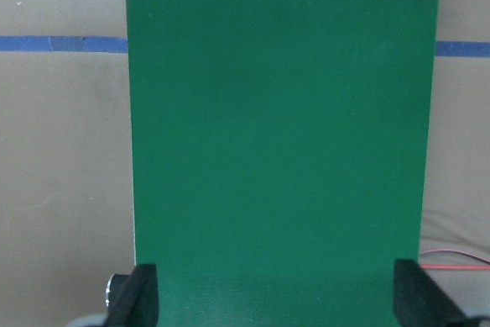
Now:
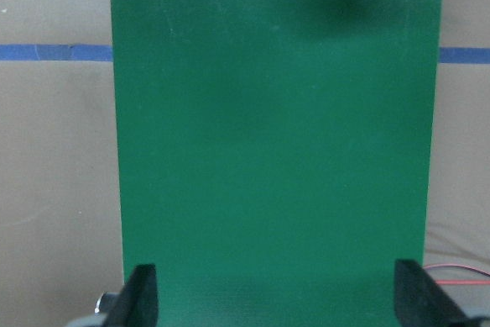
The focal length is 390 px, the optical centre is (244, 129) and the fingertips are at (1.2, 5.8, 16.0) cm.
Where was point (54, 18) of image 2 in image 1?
[68, 10]
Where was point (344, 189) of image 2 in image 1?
[344, 179]
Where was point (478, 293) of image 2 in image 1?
[474, 279]
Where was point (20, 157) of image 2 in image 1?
[33, 144]
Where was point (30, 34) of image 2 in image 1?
[44, 26]
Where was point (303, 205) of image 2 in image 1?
[304, 196]
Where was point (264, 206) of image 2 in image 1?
[267, 197]
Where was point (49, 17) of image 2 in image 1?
[63, 9]
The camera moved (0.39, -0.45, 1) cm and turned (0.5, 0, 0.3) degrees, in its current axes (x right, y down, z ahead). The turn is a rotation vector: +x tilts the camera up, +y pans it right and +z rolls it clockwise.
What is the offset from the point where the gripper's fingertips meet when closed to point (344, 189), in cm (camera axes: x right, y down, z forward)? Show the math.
Same point in image 1: (344, 179)
Lens distortion: small
With the camera's turn undone = (344, 179) rotated by (-0.5, 0, -0.3) degrees = (344, 182)
Shift in y = 182 - 189 = -7 px, too small to triangulate
Depth ~ 18.8 cm
Right of the camera = (x - centre x) * depth / focal length = (344 - 244) * 18.8 / 390 = 4.8 cm
Down from the camera = (y - centre y) * depth / focal length = (189 - 129) * 18.8 / 390 = 2.9 cm
Offset = (right, down, depth) - fingertips = (4.8, 2.9, 18.8) - (1.2, 5.8, 16.0) = (3.6, -2.9, 2.8) cm
Between the fingers? no
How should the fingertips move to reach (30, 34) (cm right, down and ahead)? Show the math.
Same point in image 1: (44, 26)
Lens distortion: small
With the camera's turn undone = (44, 26) rotated by (-0.5, 0, -0.3) degrees = (44, 31)
Shift in x = 44 - 30 = 14 px
Pixels from centre = 44 - 244 = -200 px
Depth = (focal length * move right - pixels from centre * move ahead) / shift = (390 * 0.39 - (-200) * 1) / 14 = (152.1 - (-200)) / 14 = 352.1 / 14 = 25.2 cm
Right of the camera = (x - centre x) * depth / focal length = (30 - 244) * 25.2 / 390 = -13.8 cm
Down from the camera = (y - centre y) * depth / focal length = (34 - 129) * 25.2 / 390 = -6.1 cm
Offset = (right, down, depth) - fingertips = (-13.8, -6.1, 25.2) - (1.2, 5.8, 16.0) = (-15.0, -11.9, 9.2) cm
Between the fingers? no
